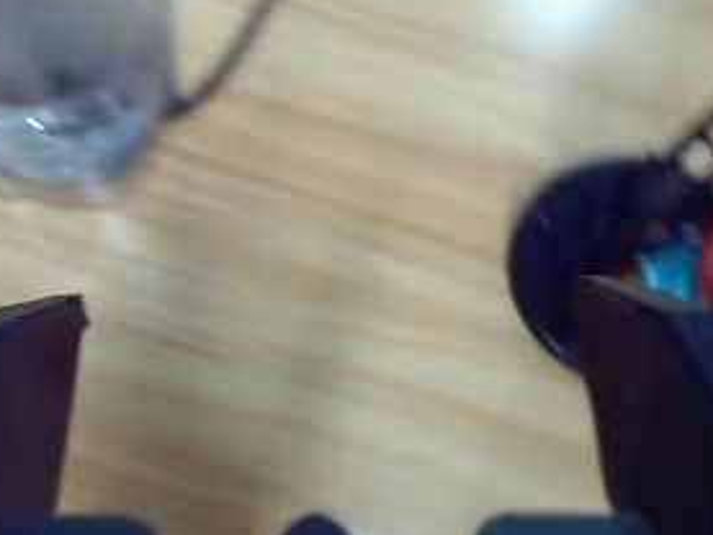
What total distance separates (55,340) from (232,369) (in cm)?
20.0

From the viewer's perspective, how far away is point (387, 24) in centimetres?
37.5

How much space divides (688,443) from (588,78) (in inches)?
12.51

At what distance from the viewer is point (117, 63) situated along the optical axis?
0.257 m

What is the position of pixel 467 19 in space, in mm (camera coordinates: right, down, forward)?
(52, -118, 381)

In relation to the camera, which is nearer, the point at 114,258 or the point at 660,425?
the point at 660,425

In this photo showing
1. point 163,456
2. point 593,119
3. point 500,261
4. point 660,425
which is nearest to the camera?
point 660,425

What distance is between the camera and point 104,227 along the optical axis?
1.060ft

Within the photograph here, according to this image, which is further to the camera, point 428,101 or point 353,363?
point 428,101

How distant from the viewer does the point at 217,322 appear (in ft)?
1.033

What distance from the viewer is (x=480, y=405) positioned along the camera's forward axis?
31.7 centimetres

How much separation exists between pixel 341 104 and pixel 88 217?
124 millimetres

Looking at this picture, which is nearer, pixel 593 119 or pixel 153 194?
pixel 153 194

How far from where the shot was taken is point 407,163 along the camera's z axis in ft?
1.153

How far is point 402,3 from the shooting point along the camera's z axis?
1.246ft

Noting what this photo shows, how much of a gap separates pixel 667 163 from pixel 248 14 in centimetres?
20.1

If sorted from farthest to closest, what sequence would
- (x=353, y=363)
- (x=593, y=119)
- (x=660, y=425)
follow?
(x=593, y=119), (x=353, y=363), (x=660, y=425)

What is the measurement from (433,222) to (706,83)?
156 millimetres

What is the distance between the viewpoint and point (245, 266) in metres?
0.325

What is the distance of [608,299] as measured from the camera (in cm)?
11.9

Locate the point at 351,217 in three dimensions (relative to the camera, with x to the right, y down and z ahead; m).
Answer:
(-0.002, -0.022, 0.339)

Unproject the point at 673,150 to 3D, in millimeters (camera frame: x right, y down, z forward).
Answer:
(147, -54, 372)

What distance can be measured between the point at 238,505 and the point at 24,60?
6.90 inches
